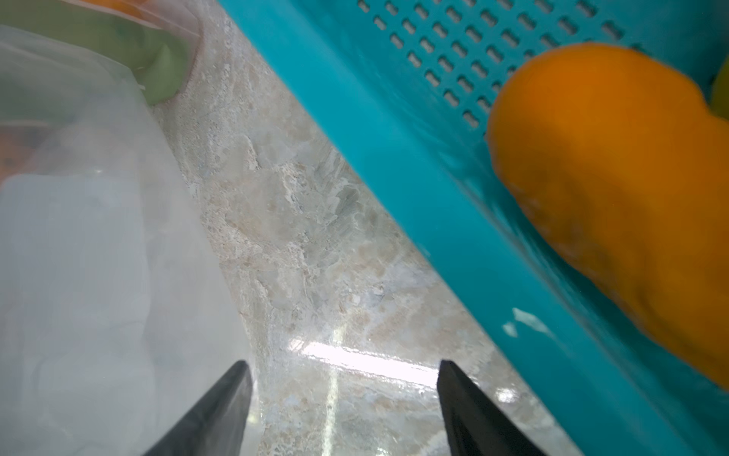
Q: Next: the spot at pixel (323, 235) or the orange mango @ (611, 178), which is closer to the camera?
(A) the spot at pixel (323, 235) (B) the orange mango @ (611, 178)
A: B
Q: I'm wondering how far the spot at pixel (248, 185) is from the orange mango @ (611, 178).
(A) 18.1 inches (B) 4.9 inches (C) 7.6 inches (D) 11.7 inches
A: C
Q: Let me know the depth of the spot at pixel (248, 185).
(A) 15.7 inches (B) 7.6 inches
A: B
Q: Could you work out the distance between the spot at pixel (469, 435) and the spot at pixel (228, 423)?
(A) 2.0 inches (B) 2.9 inches
A: B
Q: Distance of the spot at pixel (469, 435) from camera < 6 inches?
(A) No (B) Yes
A: B
Q: Distance of the spot at pixel (228, 423) from the lens?
(A) 2.7 inches (B) 5.9 inches (C) 1.3 inches
A: A
